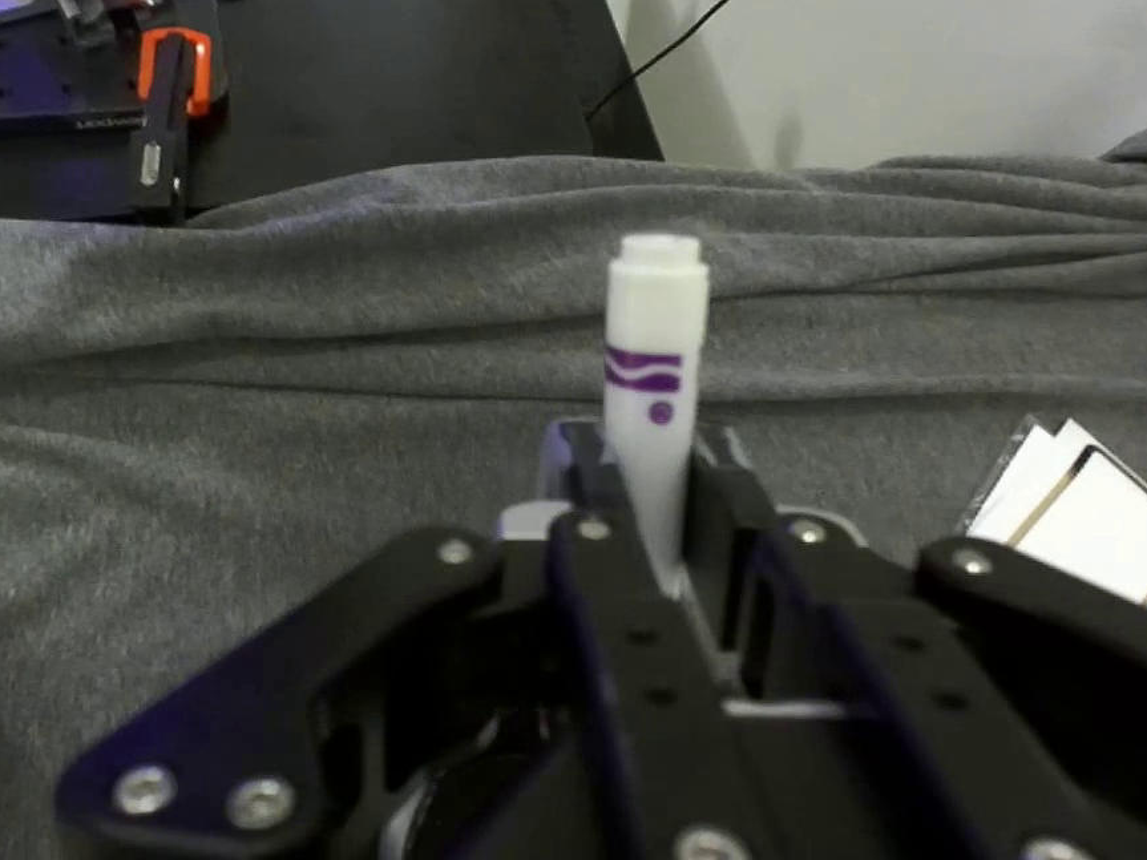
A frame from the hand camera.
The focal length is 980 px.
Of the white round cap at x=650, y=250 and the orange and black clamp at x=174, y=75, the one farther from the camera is the orange and black clamp.
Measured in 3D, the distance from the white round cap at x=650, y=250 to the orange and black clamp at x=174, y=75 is 11.4 inches.
